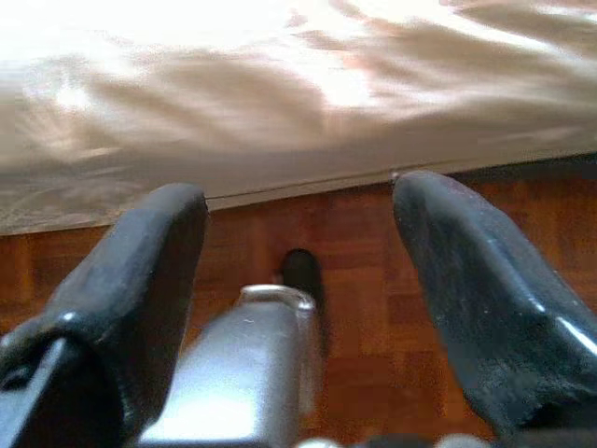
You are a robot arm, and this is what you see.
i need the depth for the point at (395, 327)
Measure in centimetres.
About 68.0 cm.

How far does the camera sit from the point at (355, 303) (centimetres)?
About 68.5 cm.

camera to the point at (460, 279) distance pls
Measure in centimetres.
About 7.0 cm.

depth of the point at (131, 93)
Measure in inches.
About 9.7 in.

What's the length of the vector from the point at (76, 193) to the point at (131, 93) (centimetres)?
About 14.9 cm.

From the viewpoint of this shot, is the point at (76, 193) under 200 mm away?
No.

